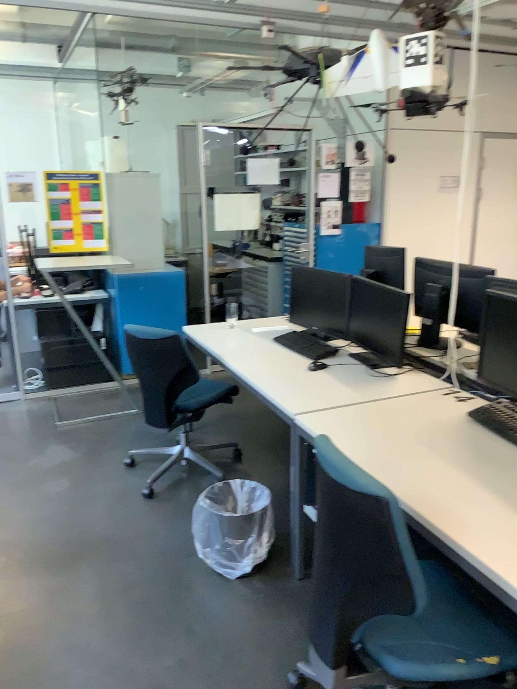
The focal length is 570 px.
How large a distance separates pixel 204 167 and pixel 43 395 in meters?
2.24

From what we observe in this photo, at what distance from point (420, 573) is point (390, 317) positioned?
51.0 inches

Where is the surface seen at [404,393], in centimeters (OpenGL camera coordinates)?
(64, -25, -251)

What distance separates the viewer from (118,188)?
14.8 feet

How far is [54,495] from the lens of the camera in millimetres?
3064

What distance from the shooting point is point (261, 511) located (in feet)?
8.65

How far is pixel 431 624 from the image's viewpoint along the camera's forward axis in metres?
1.56

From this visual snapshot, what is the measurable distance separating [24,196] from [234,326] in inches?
73.7

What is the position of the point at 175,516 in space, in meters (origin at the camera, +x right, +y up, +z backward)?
(-0.41, -0.90, -2.87)

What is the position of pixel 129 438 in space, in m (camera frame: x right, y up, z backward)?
(-0.83, -0.66, -3.72)

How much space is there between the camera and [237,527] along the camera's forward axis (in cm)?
241

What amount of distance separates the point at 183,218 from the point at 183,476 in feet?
8.02

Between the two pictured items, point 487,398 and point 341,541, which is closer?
point 341,541

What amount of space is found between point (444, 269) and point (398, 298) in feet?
1.74

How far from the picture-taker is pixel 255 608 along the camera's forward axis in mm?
2238

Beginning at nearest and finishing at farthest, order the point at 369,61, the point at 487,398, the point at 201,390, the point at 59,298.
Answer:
1. the point at 487,398
2. the point at 369,61
3. the point at 201,390
4. the point at 59,298

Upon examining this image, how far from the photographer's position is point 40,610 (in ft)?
7.31

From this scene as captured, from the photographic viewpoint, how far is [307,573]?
7.86ft

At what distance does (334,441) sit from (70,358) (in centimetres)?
317

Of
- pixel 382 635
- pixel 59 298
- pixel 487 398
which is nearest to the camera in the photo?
pixel 382 635

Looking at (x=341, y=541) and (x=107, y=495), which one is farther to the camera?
(x=107, y=495)

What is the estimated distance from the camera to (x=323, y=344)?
311cm
